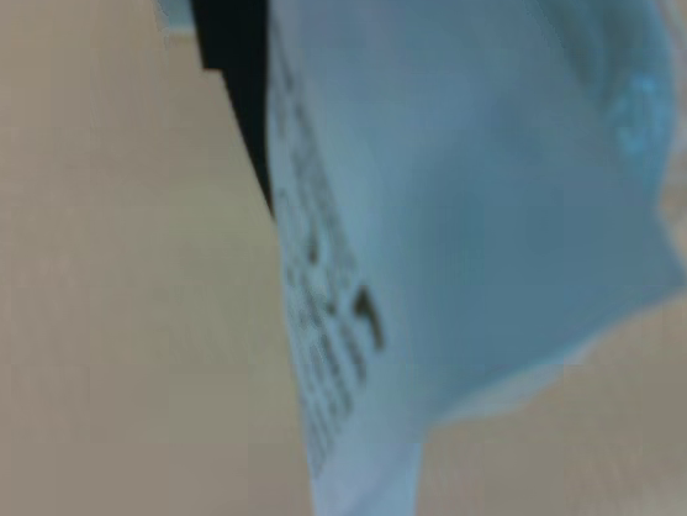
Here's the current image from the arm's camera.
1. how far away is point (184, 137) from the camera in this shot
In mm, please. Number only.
257
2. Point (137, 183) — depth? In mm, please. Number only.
250
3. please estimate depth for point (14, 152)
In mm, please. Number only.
249
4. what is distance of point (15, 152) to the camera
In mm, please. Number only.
249
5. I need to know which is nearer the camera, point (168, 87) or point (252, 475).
point (252, 475)
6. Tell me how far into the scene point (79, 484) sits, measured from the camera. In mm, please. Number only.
216
